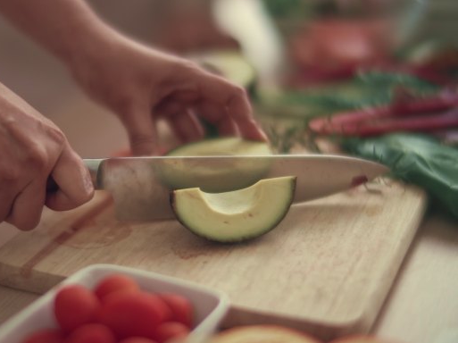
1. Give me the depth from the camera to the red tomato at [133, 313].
26.4 inches
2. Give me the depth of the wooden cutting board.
31.2 inches
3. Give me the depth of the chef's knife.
34.1 inches
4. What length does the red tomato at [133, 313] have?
1.5 inches
